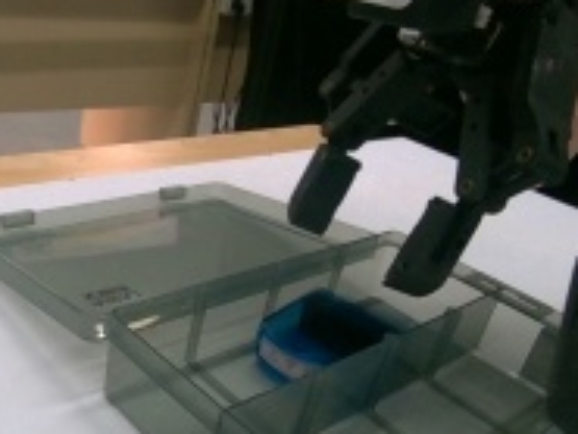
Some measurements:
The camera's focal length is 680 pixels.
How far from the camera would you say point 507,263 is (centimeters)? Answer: Around 50.1 cm.
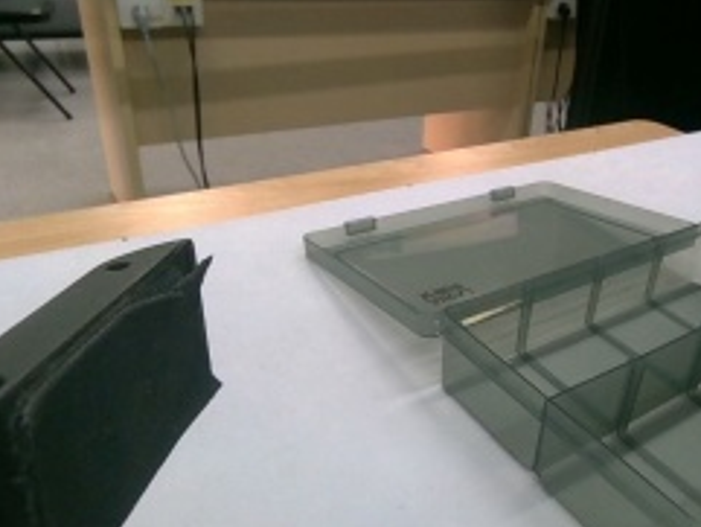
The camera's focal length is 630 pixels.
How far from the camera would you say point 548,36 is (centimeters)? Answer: Around 182.1 cm.
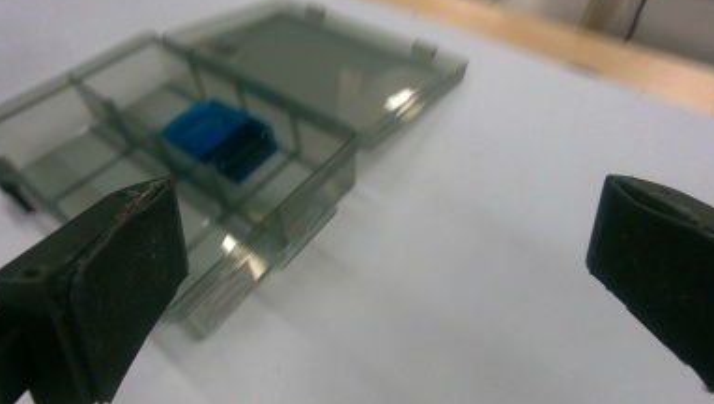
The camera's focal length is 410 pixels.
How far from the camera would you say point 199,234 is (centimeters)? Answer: Around 23.0 cm.
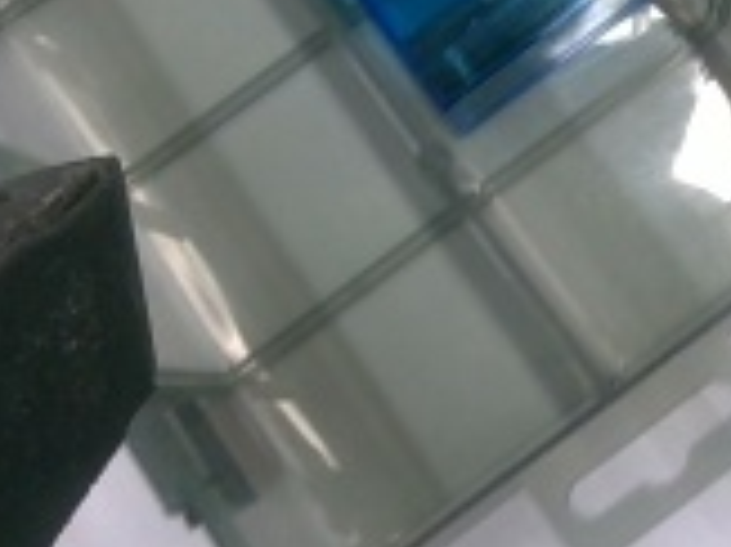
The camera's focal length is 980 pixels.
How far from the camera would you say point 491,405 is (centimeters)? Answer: Around 19.3 cm.
